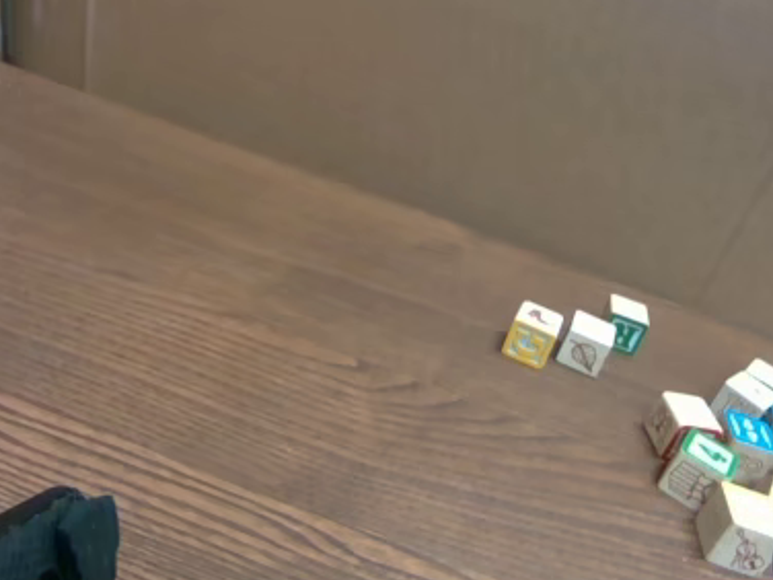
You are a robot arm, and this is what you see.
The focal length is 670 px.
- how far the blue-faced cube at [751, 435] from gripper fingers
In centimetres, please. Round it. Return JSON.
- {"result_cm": 37}
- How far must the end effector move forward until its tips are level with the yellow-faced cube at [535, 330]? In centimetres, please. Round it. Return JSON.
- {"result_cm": 32}
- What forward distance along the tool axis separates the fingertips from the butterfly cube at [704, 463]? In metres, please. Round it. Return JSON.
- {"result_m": 0.22}
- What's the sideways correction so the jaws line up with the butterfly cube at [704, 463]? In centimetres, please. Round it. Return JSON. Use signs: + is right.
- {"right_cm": 16}
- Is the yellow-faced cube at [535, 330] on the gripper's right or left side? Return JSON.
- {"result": "right"}
